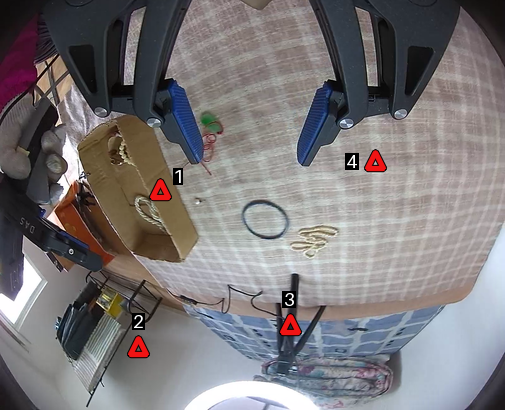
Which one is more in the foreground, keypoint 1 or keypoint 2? keypoint 1
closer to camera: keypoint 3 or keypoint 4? The nearer one is keypoint 4.
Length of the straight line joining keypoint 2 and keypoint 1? Straight line: 228.1 cm.
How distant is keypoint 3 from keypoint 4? 30.9 cm or so.
